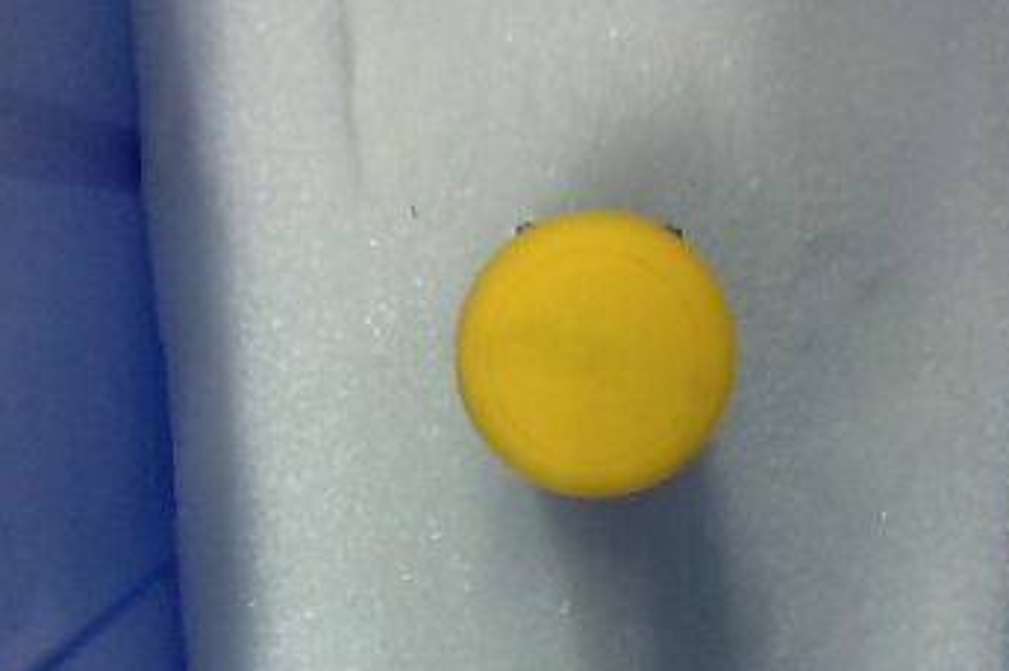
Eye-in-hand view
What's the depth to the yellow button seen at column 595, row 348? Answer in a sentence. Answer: From the viewpoint of this photo, the yellow button seen at column 595, row 348 is 18.4 cm away.
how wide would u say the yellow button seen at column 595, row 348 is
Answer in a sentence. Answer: Edge to edge, the yellow button seen at column 595, row 348 spans 3.8 cm.
